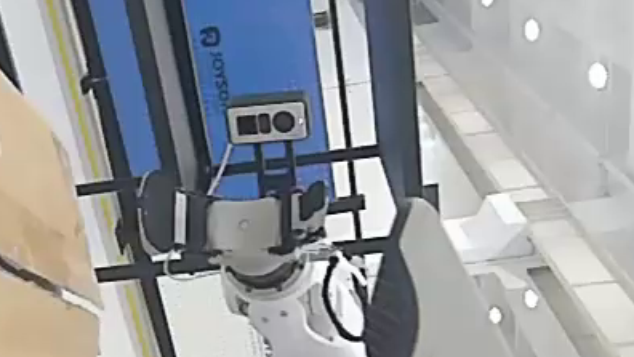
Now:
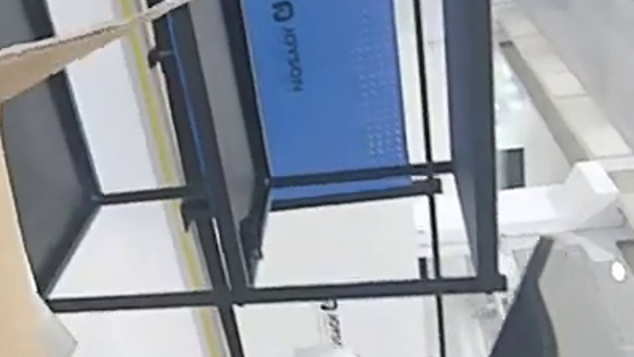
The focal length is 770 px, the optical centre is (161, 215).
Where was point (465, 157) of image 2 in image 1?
[388, 129]
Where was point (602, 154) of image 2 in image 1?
[510, 186]
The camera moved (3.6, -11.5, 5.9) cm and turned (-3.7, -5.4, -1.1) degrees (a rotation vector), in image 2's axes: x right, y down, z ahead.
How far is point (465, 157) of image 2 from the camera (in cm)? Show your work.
In image 1: (388, 129)
Lens distortion: small
With the camera's turn undone = (388, 129) rotated by (3.7, 5.4, 1.1) degrees = (474, 80)
Disparity in y = 80 − 157 = -77 px
Pixels from centre = 80 − 215 = -135 px
Depth = (focal length × move down − pixels from centre × move ahead) / disparity = (770 × (-11.5) − (-135) × 5.9) / (-77) = (-8855 − (-796.5)) / (-77) = -8058.5 / (-77) = 104.7 cm
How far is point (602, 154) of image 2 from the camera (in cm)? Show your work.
In image 1: (510, 186)
Lens distortion: too large to triangulate
Estimated depth ≈ 560.6 cm
